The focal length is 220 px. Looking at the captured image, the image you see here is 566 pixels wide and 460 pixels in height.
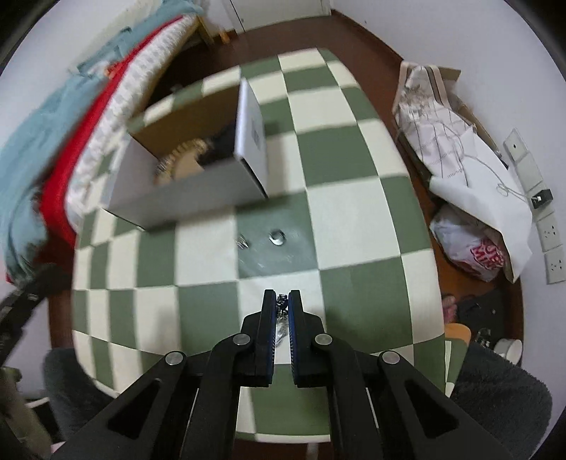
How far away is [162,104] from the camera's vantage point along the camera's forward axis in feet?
1.154

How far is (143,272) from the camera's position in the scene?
0.236 m

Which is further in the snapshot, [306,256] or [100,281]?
[100,281]

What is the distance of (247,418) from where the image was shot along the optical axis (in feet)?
0.528

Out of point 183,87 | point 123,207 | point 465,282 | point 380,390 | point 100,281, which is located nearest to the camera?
point 380,390

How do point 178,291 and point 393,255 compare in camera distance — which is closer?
point 393,255

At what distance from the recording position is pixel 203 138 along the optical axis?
0.867 feet

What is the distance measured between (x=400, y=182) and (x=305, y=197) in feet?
0.328

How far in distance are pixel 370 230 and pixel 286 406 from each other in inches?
7.11

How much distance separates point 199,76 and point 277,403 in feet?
5.816

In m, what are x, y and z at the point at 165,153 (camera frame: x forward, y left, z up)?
(0.276, 0.175, 0.131)

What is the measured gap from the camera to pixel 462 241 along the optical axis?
1.442ft

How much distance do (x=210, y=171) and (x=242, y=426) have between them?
245mm

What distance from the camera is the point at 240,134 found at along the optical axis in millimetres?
159

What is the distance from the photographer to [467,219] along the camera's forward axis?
1.345 ft

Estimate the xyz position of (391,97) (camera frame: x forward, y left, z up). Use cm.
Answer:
(76.5, -51.6, 67.1)

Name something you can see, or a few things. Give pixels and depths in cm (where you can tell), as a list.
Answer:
- white paper bag [460, 159]: 40.8 cm
- silvery chain [281, 318]
- red-printed plastic bag [474, 248]

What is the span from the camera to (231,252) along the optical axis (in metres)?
0.213
